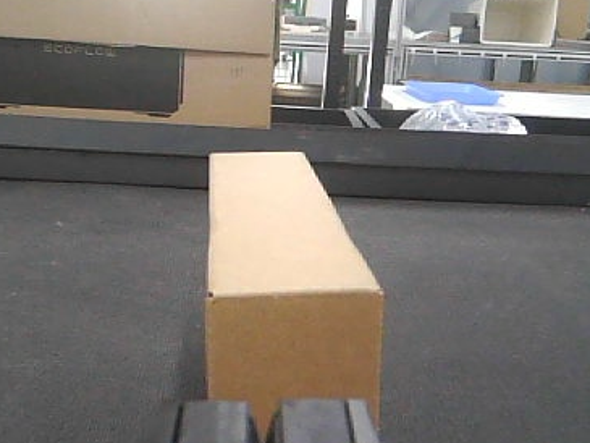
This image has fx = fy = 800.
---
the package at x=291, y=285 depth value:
30.3 centimeters
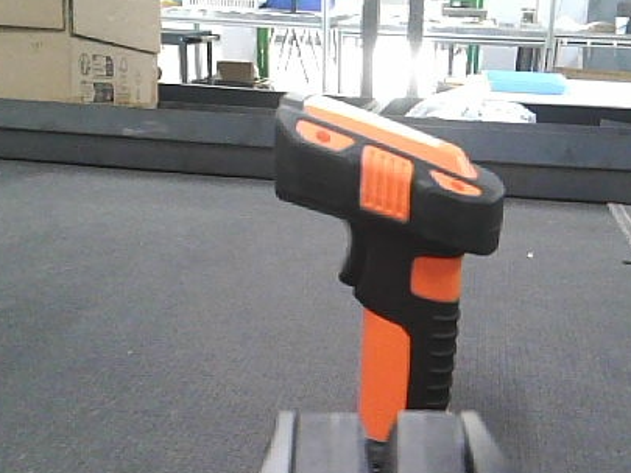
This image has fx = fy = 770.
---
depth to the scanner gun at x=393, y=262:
32.2 centimeters
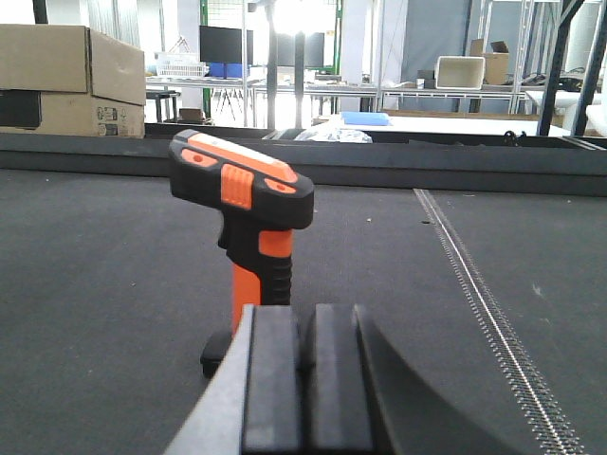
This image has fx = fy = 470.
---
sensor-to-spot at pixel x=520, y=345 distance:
42.6 centimeters
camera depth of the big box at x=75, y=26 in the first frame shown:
104.7 centimeters
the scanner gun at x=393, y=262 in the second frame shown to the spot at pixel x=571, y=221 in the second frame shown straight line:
54.8 centimeters
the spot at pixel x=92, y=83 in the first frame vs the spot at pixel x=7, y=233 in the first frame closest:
the spot at pixel x=7, y=233 in the first frame
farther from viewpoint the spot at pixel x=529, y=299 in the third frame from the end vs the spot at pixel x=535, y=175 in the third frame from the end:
the spot at pixel x=535, y=175 in the third frame from the end
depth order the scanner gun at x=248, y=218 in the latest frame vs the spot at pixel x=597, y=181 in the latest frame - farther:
the spot at pixel x=597, y=181 in the latest frame
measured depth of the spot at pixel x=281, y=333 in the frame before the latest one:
54.7 centimeters
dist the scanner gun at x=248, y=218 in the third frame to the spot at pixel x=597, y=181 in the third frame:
85.1 centimeters
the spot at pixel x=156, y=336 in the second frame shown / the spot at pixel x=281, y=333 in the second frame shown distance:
8.5 centimeters
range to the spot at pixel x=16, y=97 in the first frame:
108.5 centimeters
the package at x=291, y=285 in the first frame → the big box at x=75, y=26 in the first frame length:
84.7 centimeters
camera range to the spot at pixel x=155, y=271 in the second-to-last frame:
66.7 centimeters
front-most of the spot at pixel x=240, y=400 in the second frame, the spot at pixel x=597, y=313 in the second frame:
the spot at pixel x=240, y=400 in the second frame
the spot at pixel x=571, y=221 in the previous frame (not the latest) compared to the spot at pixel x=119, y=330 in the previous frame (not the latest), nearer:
the spot at pixel x=119, y=330 in the previous frame (not the latest)
